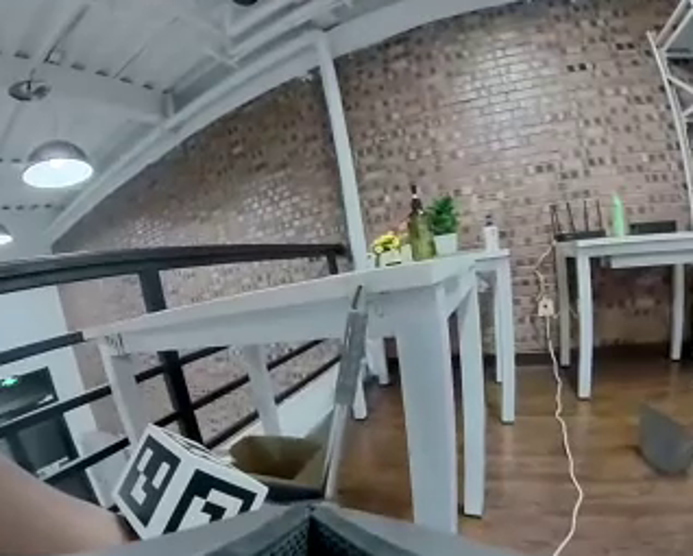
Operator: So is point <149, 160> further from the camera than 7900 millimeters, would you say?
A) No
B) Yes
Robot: A) No
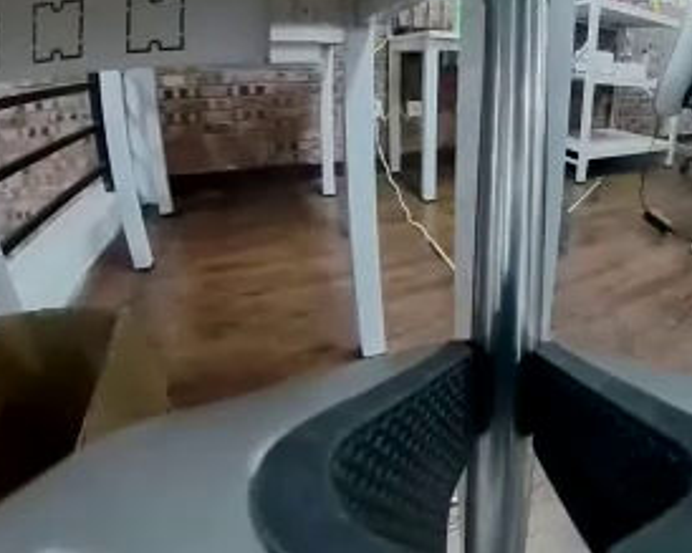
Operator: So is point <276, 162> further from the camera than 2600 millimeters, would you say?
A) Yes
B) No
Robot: B) No
